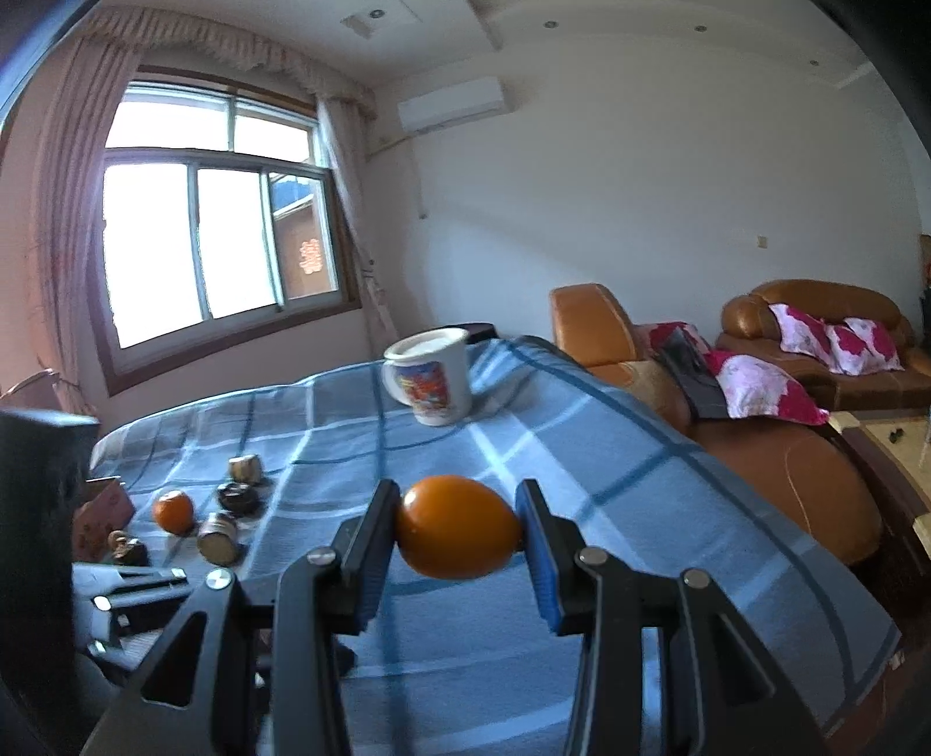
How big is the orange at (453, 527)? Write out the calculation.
Physical span ≈ 3.8 cm
Edges: (395, 527), (520, 527)
Apparent span = 520 − 395 = 125 px
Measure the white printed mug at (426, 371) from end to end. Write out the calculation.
Physical span ≈ 12.2 cm
Edges: (424, 332), (429, 425)
Apparent span = √((429 − 424)² + (425 − 332)²) = 93 px
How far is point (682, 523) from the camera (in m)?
0.149
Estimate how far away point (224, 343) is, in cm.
143.1
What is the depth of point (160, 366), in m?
1.101
